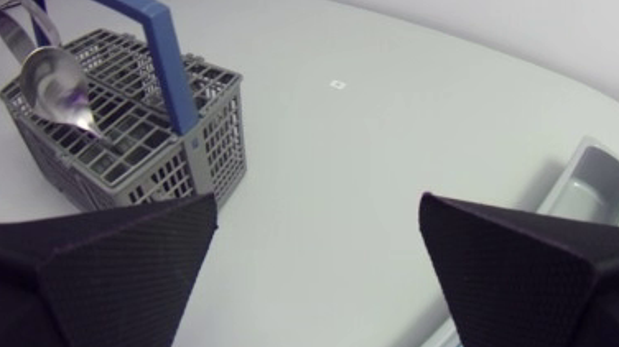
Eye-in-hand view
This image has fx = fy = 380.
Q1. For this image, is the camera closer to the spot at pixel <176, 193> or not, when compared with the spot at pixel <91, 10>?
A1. Yep

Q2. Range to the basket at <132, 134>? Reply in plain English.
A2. Somewhere near 24.9 cm.

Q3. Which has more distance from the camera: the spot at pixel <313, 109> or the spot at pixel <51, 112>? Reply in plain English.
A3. That's the spot at pixel <313, 109>.

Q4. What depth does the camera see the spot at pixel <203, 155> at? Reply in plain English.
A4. 28.1 cm from the camera.

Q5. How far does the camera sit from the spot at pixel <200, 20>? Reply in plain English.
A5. The spot at pixel <200, 20> sits about 62.6 cm away.

